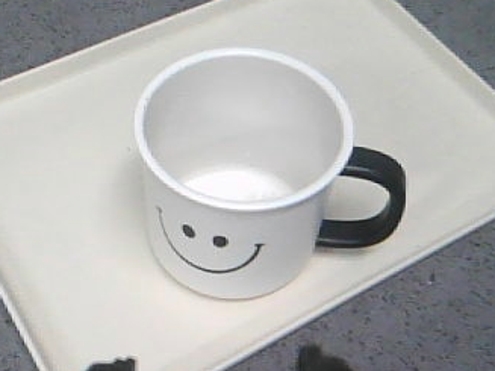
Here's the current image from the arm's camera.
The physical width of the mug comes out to 10.0 cm.
